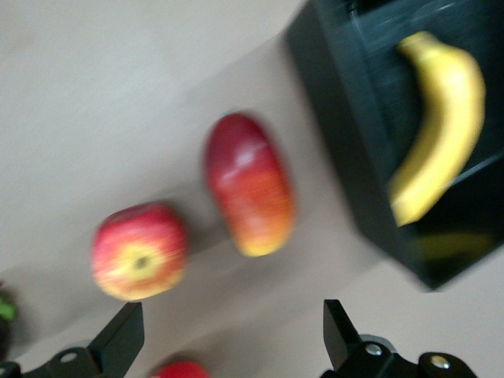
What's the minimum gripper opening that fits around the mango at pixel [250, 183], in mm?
About 59 millimetres.
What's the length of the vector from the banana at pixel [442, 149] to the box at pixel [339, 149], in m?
About 0.113 metres.
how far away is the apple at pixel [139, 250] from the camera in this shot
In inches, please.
About 8.2 inches.
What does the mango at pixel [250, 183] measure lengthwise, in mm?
About 115 millimetres.
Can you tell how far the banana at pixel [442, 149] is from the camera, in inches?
About 11.5 inches.
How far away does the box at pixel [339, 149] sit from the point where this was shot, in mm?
About 261 millimetres.
